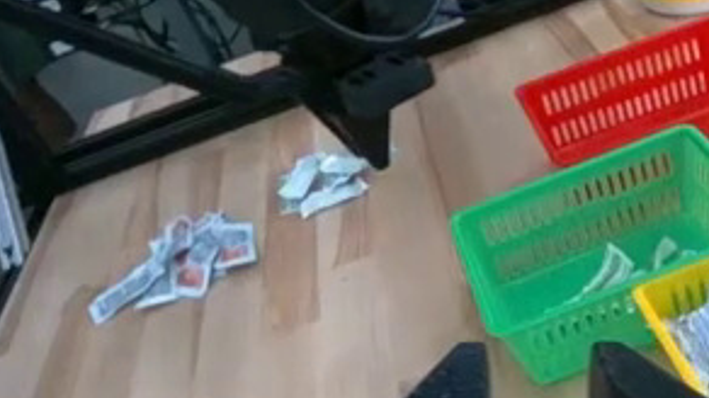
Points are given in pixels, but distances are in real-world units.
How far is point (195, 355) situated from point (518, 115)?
0.307 meters

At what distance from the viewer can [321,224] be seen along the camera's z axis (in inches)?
24.07

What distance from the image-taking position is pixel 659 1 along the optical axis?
2.194 ft

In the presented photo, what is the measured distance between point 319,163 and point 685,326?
0.392 metres

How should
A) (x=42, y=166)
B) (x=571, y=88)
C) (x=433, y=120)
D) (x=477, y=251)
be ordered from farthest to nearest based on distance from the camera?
(x=42, y=166) → (x=433, y=120) → (x=571, y=88) → (x=477, y=251)

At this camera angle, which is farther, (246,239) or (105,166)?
(105,166)

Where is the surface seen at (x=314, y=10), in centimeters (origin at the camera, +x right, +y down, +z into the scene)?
(-2.0, -10.4, 45.6)

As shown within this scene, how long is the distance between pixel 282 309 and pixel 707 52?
34.5 centimetres

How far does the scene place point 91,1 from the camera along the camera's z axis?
1.877m

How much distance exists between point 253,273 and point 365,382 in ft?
0.547

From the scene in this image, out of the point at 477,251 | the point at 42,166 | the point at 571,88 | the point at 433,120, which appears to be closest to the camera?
the point at 477,251

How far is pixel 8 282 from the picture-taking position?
732 millimetres

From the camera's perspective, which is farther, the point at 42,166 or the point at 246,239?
the point at 42,166

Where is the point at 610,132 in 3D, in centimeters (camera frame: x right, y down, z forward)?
(18.5, -4.9, 55.0)

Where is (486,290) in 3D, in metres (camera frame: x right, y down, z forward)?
(0.069, 0.047, 0.398)

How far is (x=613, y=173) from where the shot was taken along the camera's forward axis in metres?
0.447

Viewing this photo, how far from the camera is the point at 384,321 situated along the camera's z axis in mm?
493

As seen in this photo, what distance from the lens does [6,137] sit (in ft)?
2.641

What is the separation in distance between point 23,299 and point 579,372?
49.3cm

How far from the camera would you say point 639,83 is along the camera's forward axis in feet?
1.773

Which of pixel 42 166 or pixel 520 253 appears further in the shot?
pixel 42 166

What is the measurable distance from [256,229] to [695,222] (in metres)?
0.340

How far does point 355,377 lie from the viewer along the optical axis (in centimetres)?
46.4
